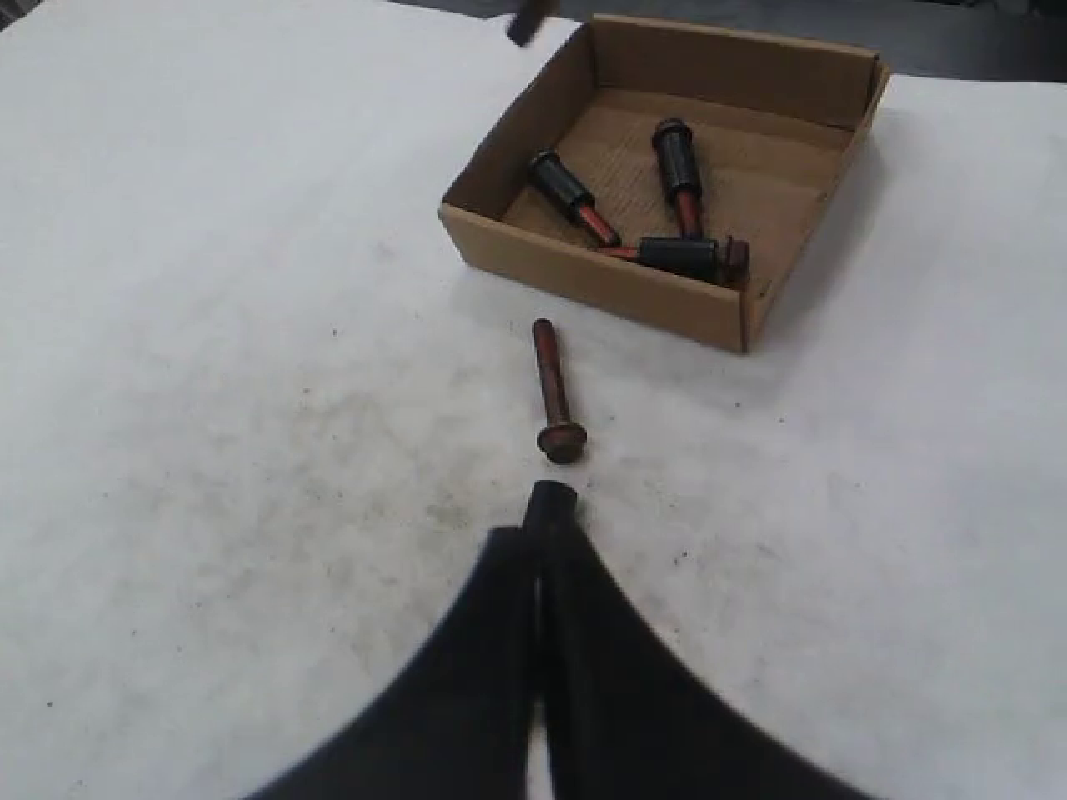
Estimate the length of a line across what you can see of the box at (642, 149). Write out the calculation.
Physical size ≈ 16.5 cm
Edges: (510, 105), (825, 210)
Size in pixels = √((825 - 510)² + (210 - 105)²) = 332 px
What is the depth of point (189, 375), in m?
0.409
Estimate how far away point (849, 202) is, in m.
0.382
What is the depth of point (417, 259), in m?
0.422
